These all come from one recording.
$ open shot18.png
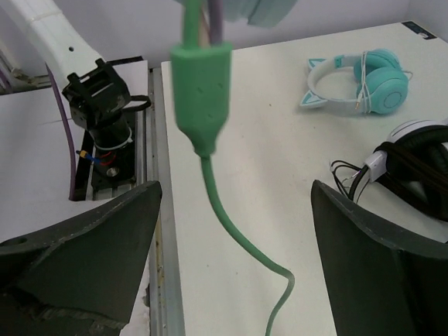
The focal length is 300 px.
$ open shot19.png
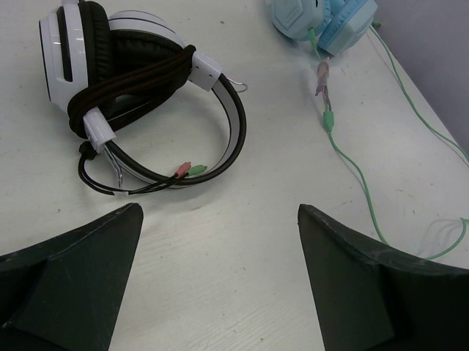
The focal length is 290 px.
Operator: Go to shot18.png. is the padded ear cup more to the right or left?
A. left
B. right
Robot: B
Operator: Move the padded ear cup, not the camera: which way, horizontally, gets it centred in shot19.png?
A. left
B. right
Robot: B
